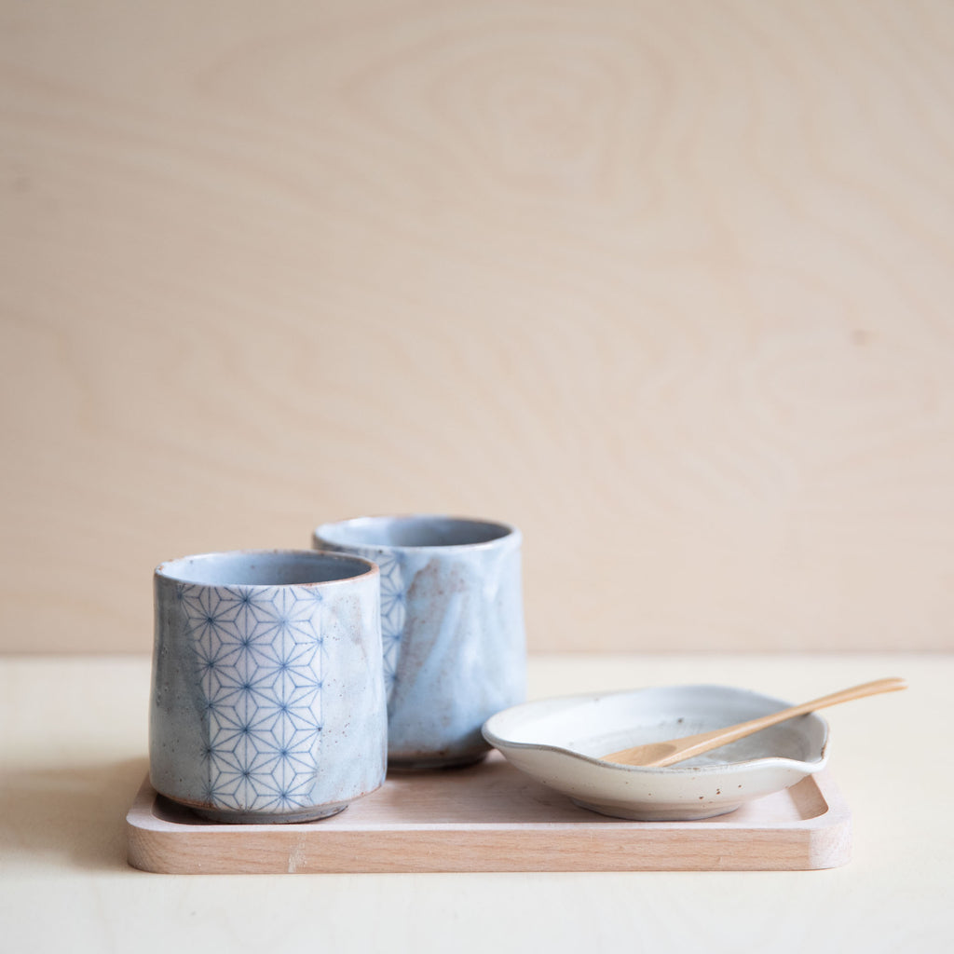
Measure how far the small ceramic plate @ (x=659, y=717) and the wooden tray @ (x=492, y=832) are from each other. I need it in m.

0.123m

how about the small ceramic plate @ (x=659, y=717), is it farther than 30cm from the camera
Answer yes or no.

yes

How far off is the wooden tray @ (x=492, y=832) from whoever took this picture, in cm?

58.2cm

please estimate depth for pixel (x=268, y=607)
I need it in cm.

57.3cm

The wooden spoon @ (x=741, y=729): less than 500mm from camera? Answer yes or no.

no

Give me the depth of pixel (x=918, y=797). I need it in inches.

26.3in

